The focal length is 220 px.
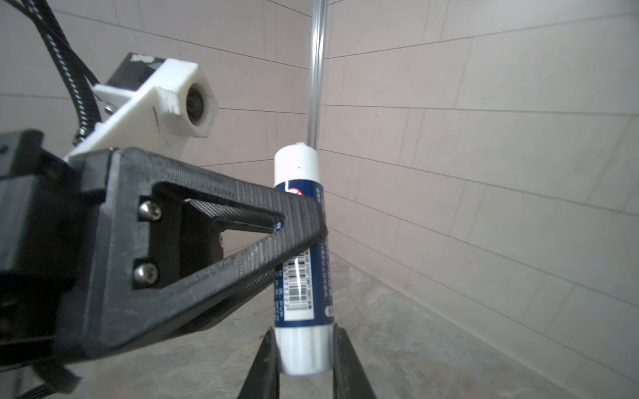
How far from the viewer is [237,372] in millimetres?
424

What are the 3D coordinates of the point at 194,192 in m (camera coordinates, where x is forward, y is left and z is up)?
(0.086, 0.044, 0.008)

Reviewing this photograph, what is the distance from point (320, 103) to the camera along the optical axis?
28.96 inches

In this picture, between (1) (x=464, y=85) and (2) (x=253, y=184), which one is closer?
(2) (x=253, y=184)

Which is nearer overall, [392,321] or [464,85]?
[464,85]

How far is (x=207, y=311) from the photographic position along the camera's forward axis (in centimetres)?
10.7

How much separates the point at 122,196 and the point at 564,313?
26.90 inches

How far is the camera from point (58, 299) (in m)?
0.069

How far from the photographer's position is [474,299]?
1.759ft

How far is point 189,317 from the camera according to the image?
0.076 metres

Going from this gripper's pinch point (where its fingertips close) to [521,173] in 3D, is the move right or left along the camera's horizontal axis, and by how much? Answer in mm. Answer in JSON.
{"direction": "right", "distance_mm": 413}

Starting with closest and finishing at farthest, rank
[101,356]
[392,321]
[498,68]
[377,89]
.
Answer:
[101,356] < [498,68] < [392,321] < [377,89]

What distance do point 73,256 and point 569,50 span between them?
0.628 metres

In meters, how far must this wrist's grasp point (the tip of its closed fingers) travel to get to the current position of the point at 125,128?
0.127

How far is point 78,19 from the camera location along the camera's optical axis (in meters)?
0.377

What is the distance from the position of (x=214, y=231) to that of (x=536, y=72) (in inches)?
22.63

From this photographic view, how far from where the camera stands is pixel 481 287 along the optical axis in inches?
20.51

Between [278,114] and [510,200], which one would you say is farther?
[278,114]

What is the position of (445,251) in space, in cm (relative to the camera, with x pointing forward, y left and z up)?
(56.2, -34.5, -8.6)

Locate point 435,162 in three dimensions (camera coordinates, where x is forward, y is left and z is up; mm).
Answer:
(533, -304, 118)

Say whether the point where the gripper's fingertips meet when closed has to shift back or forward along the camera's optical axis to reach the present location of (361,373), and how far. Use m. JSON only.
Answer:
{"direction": "back", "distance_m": 0.026}

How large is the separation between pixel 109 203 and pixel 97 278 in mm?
23

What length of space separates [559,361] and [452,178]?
397mm

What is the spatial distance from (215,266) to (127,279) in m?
0.025

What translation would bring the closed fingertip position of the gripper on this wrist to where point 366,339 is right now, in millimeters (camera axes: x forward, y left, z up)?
(410, -133, -211)

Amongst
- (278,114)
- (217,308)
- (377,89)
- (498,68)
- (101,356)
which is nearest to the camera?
(101,356)

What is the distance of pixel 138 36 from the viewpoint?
432 millimetres
